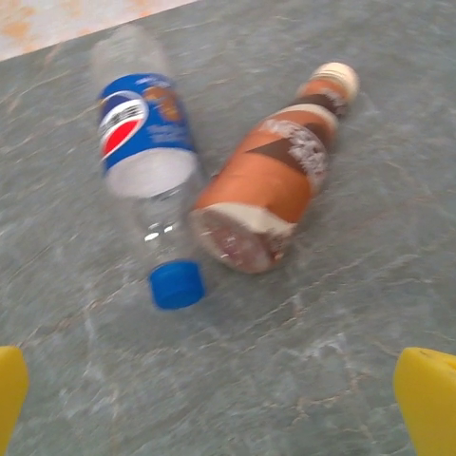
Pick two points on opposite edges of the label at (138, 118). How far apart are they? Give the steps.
Real size ≈ 6.1 cm
Edge pixels: (99, 127), (183, 108)
Size in pixels = √((183 − 99)² + (127 − 108)²) = 86 px
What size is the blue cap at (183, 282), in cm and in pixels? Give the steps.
Real size ≈ 2.8 cm
Edge pixels: (151, 291), (201, 278)
Size in pixels = √((201 − 151)² + (291 − 278)²) = 52 px
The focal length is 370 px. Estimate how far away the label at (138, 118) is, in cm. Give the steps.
Distance from the camera = focal length × real size ÷ size in pixels = 370 × 6.1 ÷ 86 = 26.2 cm
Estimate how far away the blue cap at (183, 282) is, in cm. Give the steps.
Distance from the camera = focal length × real size ÷ size in pixels = 370 × 2.8 ÷ 52 = 19.9 cm
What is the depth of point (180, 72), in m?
0.346
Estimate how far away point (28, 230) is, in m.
0.297
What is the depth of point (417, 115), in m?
0.267
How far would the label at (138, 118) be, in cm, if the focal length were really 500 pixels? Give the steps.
Distance from the camera = focal length × real size ÷ size in pixels = 500 × 6.1 ÷ 86 = 35.5 cm
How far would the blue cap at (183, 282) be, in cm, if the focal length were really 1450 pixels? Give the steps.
Distance from the camera = focal length × real size ÷ size in pixels = 1450 × 2.8 ÷ 52 = 78.1 cm
